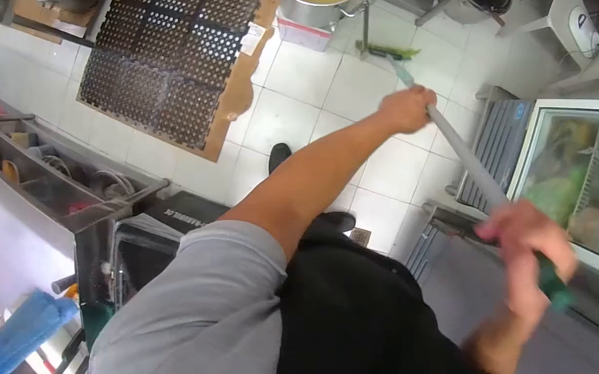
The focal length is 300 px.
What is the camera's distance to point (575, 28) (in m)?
0.874

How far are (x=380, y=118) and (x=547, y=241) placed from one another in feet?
1.221

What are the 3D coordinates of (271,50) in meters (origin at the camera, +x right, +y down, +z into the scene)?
(-0.155, -0.660, 1.375)

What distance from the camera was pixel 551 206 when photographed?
0.881m

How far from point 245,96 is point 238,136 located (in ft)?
0.638

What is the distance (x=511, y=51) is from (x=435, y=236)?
1240 mm

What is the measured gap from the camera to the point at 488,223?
0.864ft

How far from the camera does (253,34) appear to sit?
4.386 ft

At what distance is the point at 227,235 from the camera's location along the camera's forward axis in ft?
0.898

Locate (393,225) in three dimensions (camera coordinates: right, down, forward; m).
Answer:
(0.507, 0.214, 1.595)

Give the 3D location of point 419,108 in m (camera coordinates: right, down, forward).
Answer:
(0.231, -0.152, 0.541)

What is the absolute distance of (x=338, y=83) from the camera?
142.7 centimetres

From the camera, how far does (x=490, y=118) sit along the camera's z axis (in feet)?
3.979

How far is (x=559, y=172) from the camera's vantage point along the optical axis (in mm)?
858

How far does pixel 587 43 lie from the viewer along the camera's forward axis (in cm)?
88.9

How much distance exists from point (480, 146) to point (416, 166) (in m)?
0.383

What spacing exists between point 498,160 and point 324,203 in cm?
107.0
